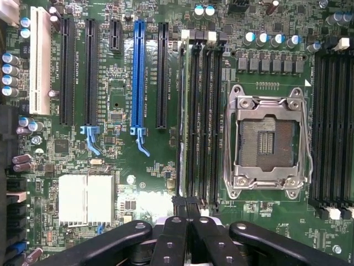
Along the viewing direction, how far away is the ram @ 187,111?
Depth: 18.8 cm.

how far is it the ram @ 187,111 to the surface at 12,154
~15.1 cm

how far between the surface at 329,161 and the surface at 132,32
Somewhere around 21.5 cm.

